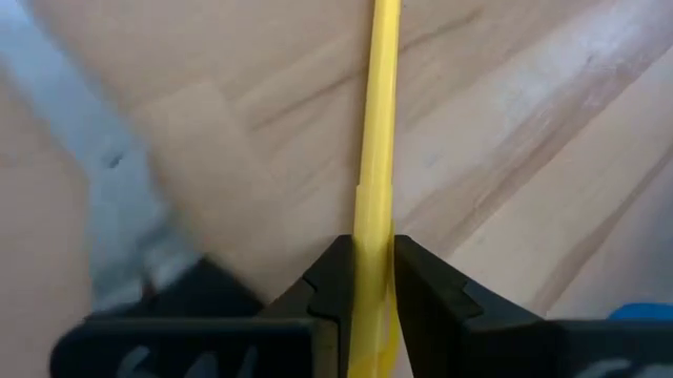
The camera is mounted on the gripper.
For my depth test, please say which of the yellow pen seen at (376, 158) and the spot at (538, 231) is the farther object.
The spot at (538, 231) is the more distant one.

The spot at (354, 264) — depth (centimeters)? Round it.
The depth is 9 centimeters.

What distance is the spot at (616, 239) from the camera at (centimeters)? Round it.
13 centimeters or so.

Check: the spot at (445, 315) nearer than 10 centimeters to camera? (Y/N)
Y.

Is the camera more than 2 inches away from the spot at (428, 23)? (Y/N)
Y.

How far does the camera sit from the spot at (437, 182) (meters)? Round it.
About 0.10 meters from the camera.

